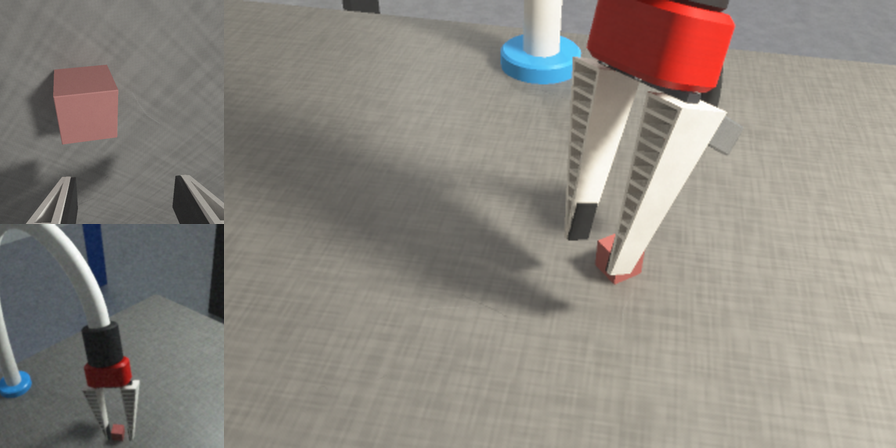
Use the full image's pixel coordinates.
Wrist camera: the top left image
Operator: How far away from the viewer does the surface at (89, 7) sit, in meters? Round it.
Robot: 0.09 m.
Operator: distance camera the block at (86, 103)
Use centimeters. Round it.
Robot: 9 cm.
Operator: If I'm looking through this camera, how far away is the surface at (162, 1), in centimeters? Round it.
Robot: 9 cm.
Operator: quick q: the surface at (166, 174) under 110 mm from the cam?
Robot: No.
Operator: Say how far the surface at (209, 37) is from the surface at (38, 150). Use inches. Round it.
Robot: 4 in.
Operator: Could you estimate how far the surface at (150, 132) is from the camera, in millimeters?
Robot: 137 mm.
